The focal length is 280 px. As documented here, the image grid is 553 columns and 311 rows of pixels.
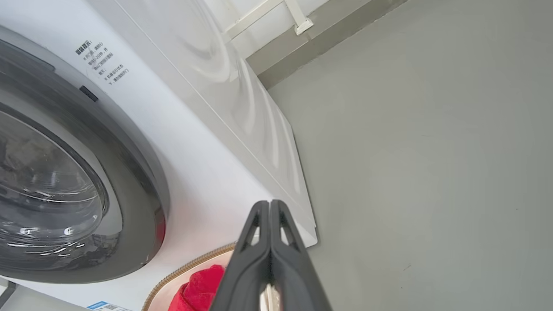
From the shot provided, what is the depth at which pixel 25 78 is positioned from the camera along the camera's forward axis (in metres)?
0.28

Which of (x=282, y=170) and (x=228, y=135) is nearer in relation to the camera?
(x=228, y=135)

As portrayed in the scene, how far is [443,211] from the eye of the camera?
1.710 ft

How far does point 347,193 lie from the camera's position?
673 mm

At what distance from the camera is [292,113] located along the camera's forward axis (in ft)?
3.49

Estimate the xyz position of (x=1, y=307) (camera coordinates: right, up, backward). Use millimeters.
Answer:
(-1697, -924, -1459)

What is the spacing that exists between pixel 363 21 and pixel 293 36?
1.010 feet

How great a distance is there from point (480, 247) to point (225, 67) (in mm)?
574

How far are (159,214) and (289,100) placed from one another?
83.2 centimetres

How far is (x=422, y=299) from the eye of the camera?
43.5 centimetres

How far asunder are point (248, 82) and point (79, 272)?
0.56 meters

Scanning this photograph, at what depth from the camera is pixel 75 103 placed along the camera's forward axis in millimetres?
300

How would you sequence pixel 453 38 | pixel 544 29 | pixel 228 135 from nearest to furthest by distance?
pixel 228 135, pixel 544 29, pixel 453 38

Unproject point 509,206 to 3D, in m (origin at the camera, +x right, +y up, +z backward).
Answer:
(0.388, -0.084, -0.469)

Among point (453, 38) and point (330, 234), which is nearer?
point (330, 234)

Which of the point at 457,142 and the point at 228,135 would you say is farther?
the point at 457,142

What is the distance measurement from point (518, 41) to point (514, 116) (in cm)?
25.5

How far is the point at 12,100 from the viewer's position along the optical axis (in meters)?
0.29

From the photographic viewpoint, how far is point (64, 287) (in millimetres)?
605

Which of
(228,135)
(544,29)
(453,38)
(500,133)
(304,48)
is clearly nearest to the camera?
(228,135)

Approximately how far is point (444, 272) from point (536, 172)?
23.7 cm

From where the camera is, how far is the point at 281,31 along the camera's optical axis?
1.41 meters

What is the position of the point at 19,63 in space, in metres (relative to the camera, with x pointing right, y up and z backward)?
(-0.263, 0.096, -0.273)
